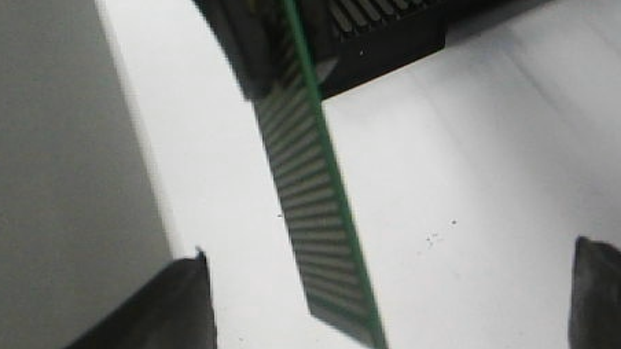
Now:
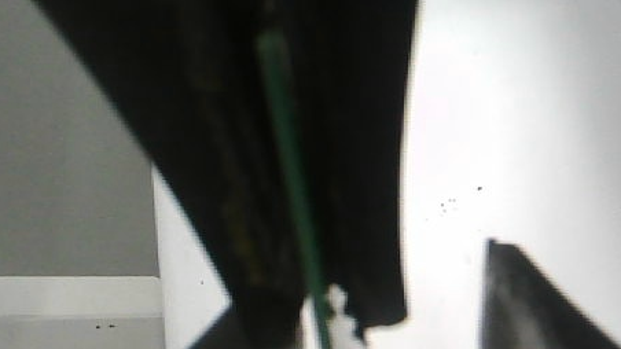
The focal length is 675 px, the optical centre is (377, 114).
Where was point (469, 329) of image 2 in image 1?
[469, 325]
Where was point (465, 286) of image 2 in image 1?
[458, 294]
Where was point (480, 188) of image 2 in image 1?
[454, 222]
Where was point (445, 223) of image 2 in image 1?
[433, 251]
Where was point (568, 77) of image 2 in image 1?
[500, 133]
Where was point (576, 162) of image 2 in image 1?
[520, 191]
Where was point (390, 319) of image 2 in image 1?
moved
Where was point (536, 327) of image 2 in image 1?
on the gripper
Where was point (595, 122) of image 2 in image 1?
[527, 161]
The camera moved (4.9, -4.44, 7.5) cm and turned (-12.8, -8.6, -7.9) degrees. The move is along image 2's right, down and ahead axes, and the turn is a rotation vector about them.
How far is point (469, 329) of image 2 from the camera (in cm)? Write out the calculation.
Same point in image 1: (469, 325)
Lens distortion: small
With the camera's turn undone = (469, 325) rotated by (12.8, 8.6, 7.9) degrees = (549, 189)
Shift in y = 189 - 329 = -140 px
Pixels from centre = 189 - 114 = 75 px
Depth = (focal length * move down - pixels from centre * move ahead) / shift = (675 * (-4.44) - 75 * 7.5) / (-140) = (-2997 - 562.5) / (-140) = -3559.5 / (-140) = 25.4 cm
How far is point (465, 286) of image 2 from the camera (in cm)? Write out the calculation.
Same point in image 1: (458, 294)
Lens distortion: small
With the camera's turn undone = (458, 294) rotated by (12.8, 8.6, 7.9) degrees = (543, 158)
Shift in y = 158 - 286 = -128 px
Pixels from centre = 158 - 114 = 44 px
Depth = (focal length * move down - pixels from centre * move ahead) / shift = (675 * (-4.44) - 44 * 7.5) / (-128) = (-2997 - 330) / (-128) = -3327 / (-128) = 26.0 cm
